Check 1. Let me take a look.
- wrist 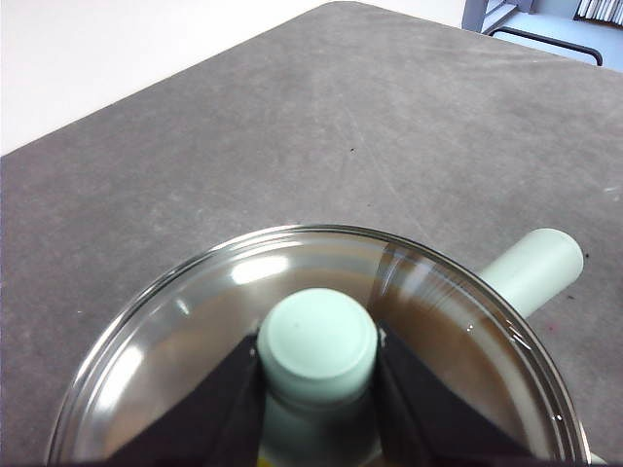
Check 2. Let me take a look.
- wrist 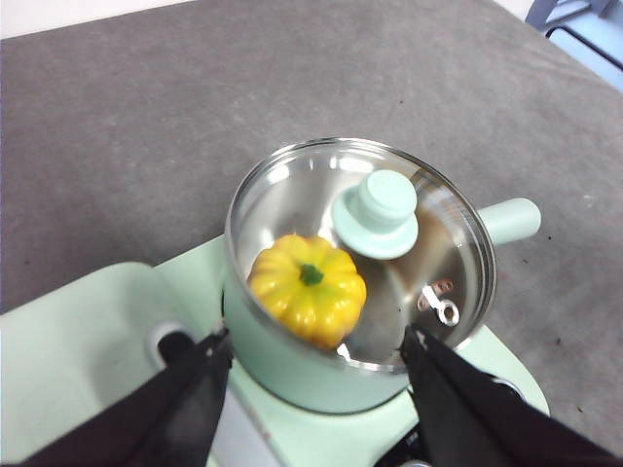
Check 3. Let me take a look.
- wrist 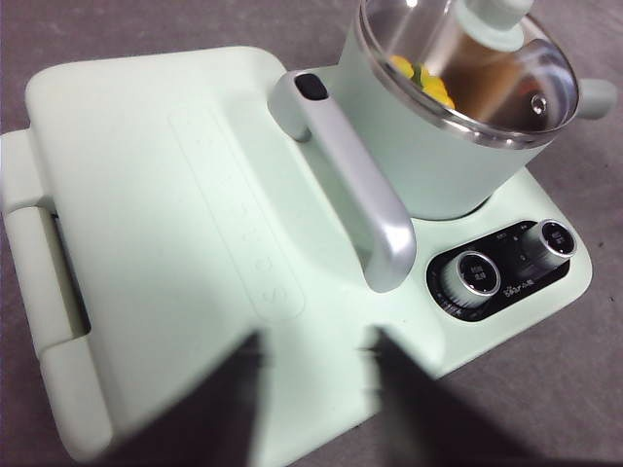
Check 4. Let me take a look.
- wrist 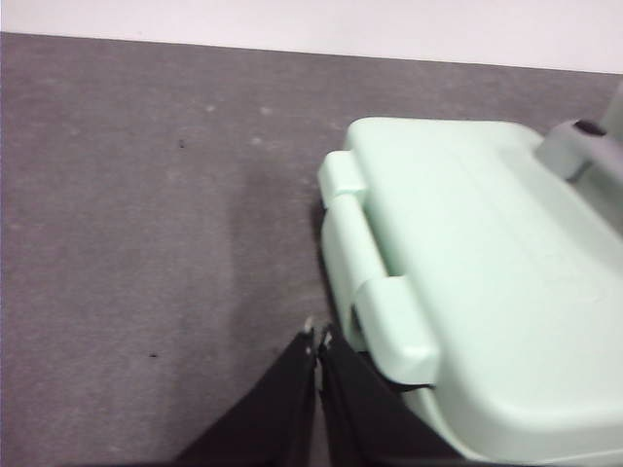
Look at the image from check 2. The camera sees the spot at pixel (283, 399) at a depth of twenty-eight centimetres.
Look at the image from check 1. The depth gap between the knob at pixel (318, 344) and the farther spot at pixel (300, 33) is sixty centimetres.
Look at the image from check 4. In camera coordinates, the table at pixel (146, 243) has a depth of thirty-four centimetres.
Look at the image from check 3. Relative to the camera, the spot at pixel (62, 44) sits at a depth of thirty-nine centimetres.
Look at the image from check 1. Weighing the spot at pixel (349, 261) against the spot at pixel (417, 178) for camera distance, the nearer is the spot at pixel (349, 261).
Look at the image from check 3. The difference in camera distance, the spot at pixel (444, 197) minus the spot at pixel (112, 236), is eight centimetres.
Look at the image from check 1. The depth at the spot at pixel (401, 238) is nineteen centimetres.
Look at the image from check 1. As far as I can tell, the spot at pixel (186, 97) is fifty-six centimetres from the camera.
